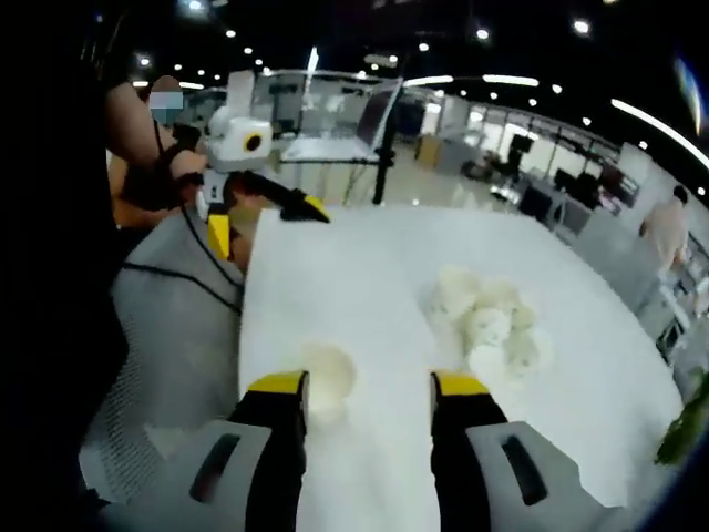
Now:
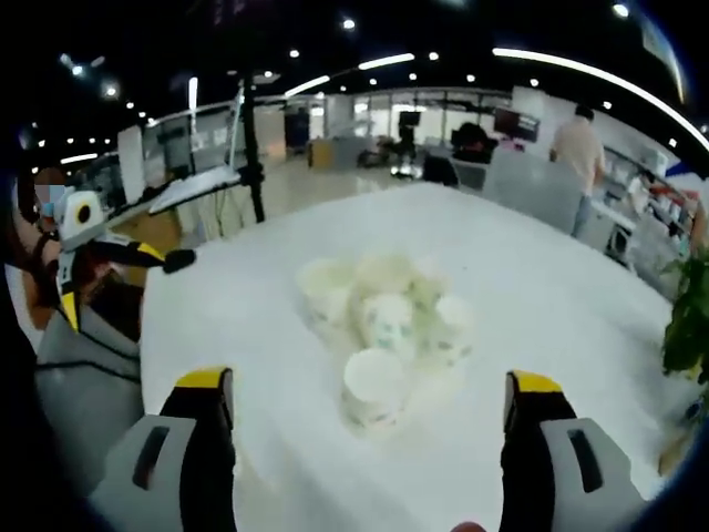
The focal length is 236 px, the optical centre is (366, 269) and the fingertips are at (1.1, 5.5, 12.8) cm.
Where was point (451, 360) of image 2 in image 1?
[523, 374]
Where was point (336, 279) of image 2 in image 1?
[467, 287]
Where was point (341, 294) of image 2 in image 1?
[468, 299]
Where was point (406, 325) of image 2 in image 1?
[505, 339]
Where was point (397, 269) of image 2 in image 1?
[509, 295]
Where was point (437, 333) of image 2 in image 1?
[521, 352]
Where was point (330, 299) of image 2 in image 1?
[458, 300]
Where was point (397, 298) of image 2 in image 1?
[503, 317]
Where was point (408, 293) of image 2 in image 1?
[510, 315]
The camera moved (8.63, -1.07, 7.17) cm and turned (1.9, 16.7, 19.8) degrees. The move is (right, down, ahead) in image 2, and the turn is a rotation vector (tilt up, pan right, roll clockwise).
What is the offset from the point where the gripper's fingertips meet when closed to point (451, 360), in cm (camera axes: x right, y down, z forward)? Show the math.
Match in image 1: (523, 374)
Lens distortion: too large to triangulate
Depth ≈ 23.1 cm
Right of the camera ≈ 9.2 cm
Down from the camera ≈ 9.9 cm
Offset = (right, down, depth) - fingertips = (9.2, 9.9, 23.1) - (1.1, 5.5, 12.8) = (8.1, 4.4, 10.3) cm
Is that point where the fingertips would close? no
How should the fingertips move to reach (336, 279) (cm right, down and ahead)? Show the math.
Match in image 1: (467, 287)
Lens distortion: too large to triangulate
Depth ≈ 28.5 cm
Right of the camera = (x - centre x) * depth / focal length = (336 - 366) * 28.5 / 236 = -3.6 cm
Down from the camera = (y - centre y) * depth / focal length = (279 - 269) * 28.5 / 236 = 1.2 cm
Offset = (right, down, depth) - fingertips = (-3.6, 1.2, 28.5) - (1.1, 5.5, 12.8) = (-4.7, -4.3, 15.7) cm
Is that point where the fingertips would close? no
